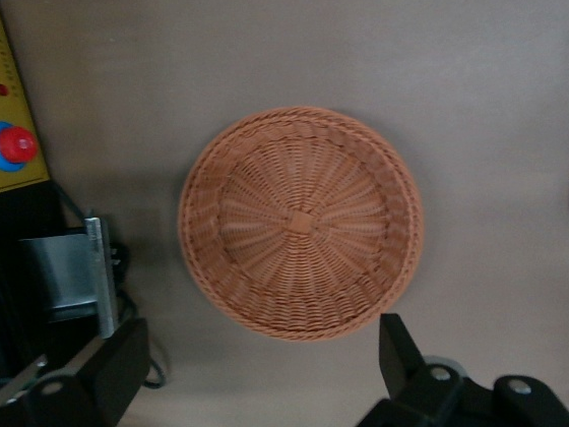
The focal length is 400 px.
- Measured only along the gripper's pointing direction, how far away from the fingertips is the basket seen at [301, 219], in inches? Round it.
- ~14 in
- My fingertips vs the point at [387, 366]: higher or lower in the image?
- higher
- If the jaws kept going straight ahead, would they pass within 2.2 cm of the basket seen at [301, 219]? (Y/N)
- N
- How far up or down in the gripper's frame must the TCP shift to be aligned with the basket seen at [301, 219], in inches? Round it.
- down 2 in
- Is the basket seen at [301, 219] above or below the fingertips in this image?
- above
